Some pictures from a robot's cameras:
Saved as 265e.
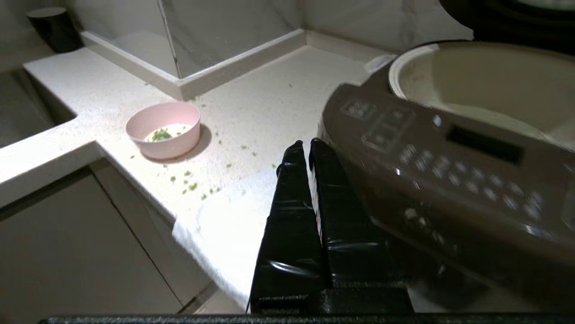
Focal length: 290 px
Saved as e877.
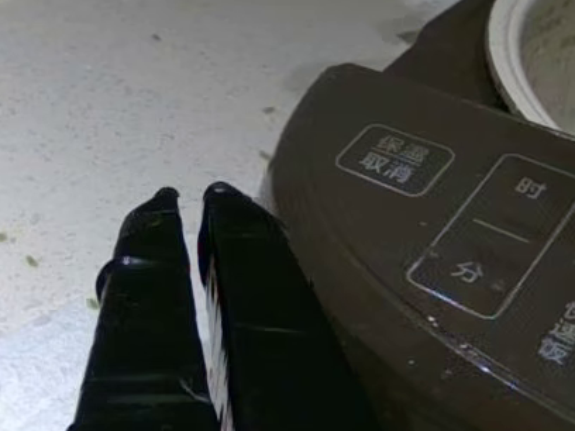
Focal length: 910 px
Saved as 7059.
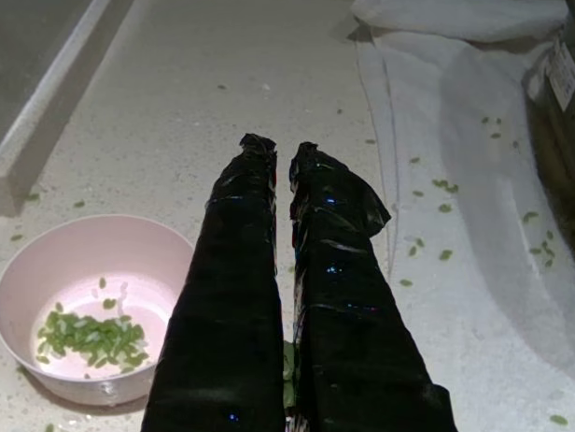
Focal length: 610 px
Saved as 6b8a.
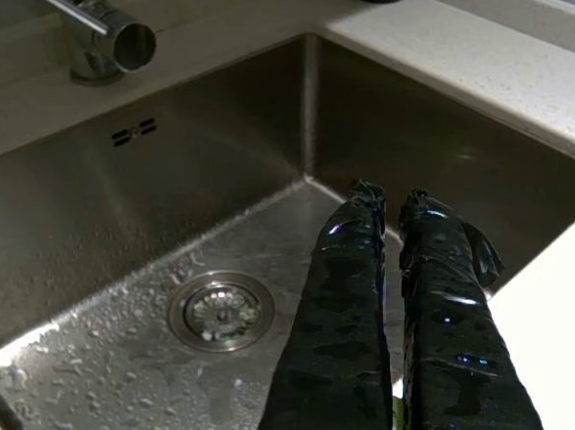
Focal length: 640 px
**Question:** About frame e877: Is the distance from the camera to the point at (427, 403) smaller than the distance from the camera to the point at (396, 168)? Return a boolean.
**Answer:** true

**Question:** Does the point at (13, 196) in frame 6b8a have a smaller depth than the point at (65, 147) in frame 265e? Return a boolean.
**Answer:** false

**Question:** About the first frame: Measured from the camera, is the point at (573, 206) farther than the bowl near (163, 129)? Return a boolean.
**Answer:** false

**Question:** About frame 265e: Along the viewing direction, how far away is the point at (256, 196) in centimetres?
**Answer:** 40.0 cm

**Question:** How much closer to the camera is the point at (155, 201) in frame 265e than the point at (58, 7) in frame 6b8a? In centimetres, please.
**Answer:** 13.9 cm

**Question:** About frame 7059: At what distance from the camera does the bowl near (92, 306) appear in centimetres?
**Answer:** 37.6 cm

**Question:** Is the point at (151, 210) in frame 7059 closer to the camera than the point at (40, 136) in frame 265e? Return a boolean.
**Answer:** true

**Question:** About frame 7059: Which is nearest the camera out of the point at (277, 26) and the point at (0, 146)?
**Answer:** the point at (0, 146)

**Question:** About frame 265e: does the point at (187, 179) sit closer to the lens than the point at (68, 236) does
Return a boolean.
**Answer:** true

